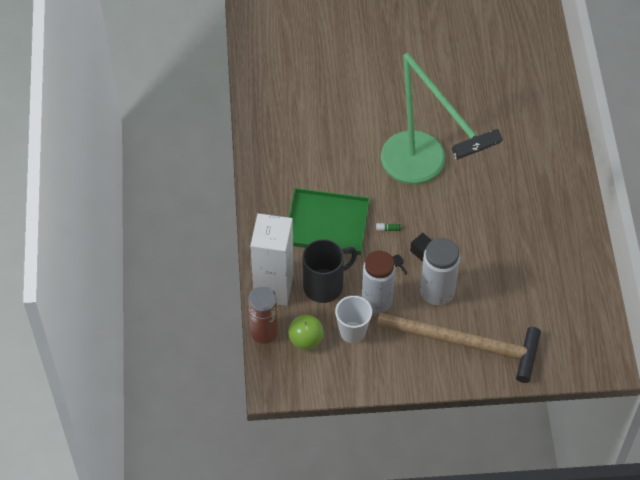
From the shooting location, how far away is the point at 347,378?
2.942 meters

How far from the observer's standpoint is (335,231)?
311.7cm

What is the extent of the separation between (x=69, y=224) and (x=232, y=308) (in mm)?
1127

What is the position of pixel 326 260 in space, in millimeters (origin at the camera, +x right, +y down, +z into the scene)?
(13, 40, 3040)

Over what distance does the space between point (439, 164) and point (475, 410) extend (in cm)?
94.7

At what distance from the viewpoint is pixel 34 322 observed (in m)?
2.537

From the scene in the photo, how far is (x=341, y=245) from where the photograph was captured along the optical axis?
10.168 feet

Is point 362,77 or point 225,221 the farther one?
point 225,221

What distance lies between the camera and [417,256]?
308.5cm

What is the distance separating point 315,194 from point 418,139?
0.250 m

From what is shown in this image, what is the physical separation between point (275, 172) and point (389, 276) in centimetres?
41.7

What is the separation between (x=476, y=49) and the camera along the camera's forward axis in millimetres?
3376

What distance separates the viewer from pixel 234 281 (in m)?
4.121

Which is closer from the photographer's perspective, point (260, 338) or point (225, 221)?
point (260, 338)

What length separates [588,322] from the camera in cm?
300.9

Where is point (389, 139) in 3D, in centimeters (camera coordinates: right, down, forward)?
(14.5, -20.9, 322.4)

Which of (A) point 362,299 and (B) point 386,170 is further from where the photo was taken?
(B) point 386,170
